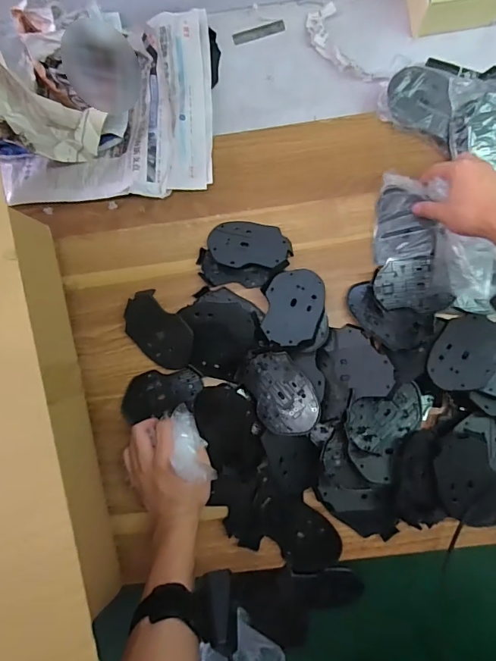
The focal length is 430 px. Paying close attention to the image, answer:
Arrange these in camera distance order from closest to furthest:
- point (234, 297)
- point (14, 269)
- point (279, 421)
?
point (14, 269), point (279, 421), point (234, 297)

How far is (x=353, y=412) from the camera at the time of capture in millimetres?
532

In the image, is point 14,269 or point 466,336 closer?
point 14,269

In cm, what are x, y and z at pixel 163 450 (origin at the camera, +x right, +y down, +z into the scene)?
(-10.4, 14.9, 52.6)

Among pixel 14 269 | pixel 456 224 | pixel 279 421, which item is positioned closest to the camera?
pixel 14 269

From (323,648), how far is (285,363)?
0.401 meters

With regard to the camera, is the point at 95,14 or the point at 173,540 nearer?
the point at 173,540

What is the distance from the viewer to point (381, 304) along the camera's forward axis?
571mm

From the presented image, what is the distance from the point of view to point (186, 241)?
60.3 centimetres

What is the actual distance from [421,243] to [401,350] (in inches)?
5.69

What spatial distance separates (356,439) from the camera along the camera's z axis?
52.4cm

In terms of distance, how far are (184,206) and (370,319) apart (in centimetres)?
30.5

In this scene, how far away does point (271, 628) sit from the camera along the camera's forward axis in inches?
22.69

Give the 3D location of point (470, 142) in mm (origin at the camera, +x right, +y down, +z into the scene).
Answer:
(291, -247, 557)

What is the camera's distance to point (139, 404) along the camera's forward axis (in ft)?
1.947

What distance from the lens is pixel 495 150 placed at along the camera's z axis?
1.821 feet

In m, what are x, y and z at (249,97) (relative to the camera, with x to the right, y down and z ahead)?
(0.002, -0.356, 0.651)

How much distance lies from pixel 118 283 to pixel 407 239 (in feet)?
1.322

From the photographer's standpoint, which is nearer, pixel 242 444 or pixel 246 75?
pixel 242 444

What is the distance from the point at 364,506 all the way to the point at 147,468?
280 mm

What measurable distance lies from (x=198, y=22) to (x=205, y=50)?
42mm

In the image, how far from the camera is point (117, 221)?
2.035ft

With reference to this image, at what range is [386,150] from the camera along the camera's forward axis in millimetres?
601
